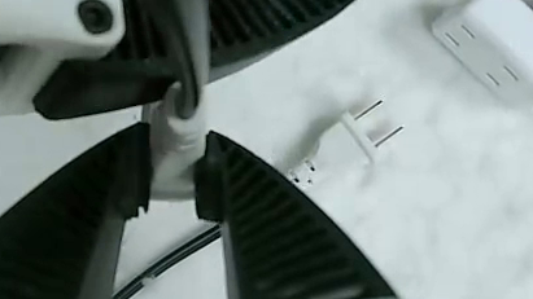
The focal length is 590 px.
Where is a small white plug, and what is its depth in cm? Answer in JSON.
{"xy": [345, 149], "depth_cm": 23.6}
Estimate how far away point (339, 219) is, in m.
0.228
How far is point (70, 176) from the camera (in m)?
0.114
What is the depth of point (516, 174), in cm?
22.9
